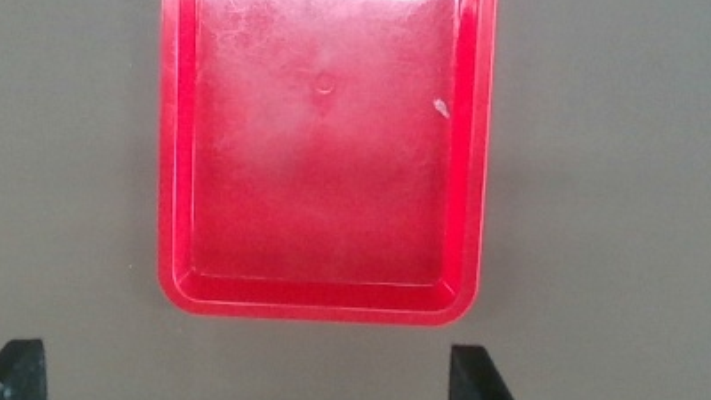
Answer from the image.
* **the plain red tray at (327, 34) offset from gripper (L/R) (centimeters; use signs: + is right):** 4
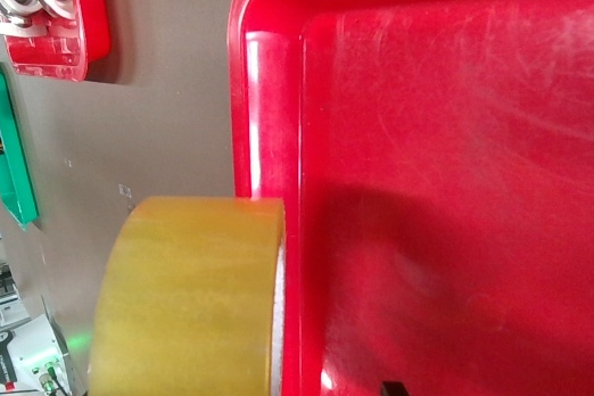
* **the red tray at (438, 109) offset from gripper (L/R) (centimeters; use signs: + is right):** 7
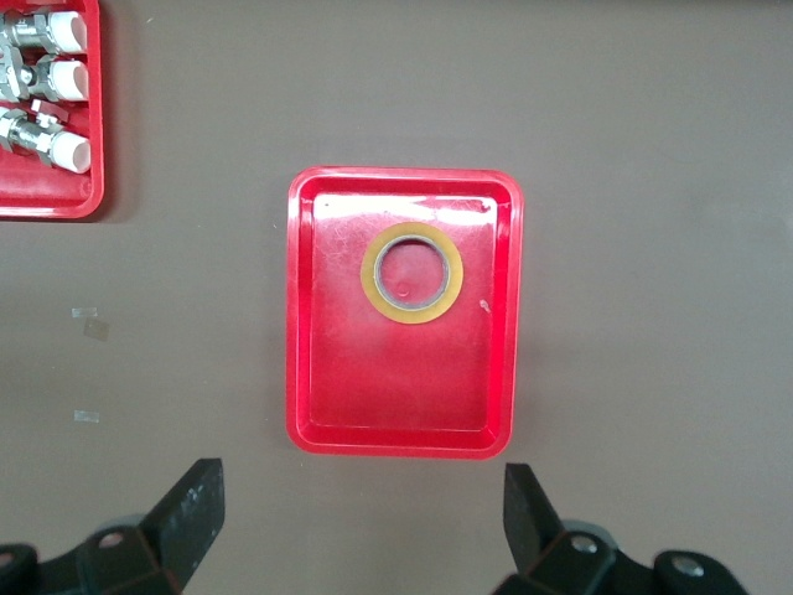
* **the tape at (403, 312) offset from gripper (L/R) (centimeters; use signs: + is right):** 2
